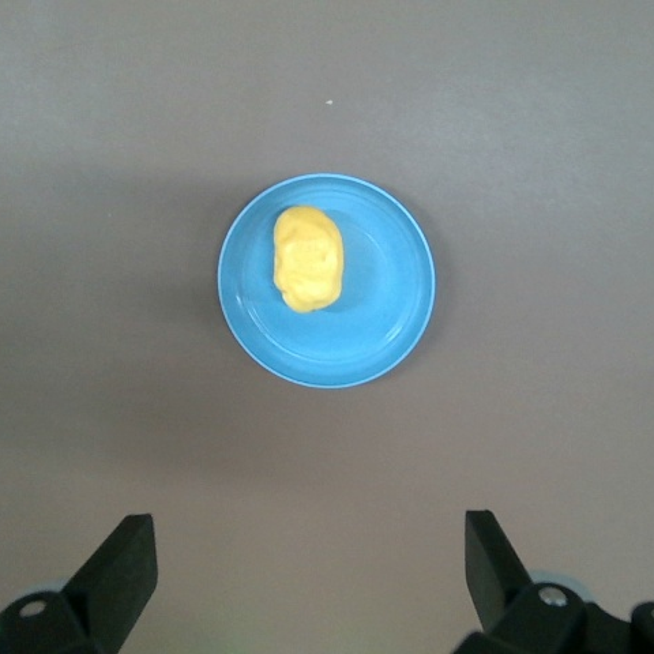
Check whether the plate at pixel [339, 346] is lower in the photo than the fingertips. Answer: no
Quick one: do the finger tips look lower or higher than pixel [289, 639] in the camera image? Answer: higher
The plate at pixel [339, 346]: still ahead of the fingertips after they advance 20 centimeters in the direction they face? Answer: yes
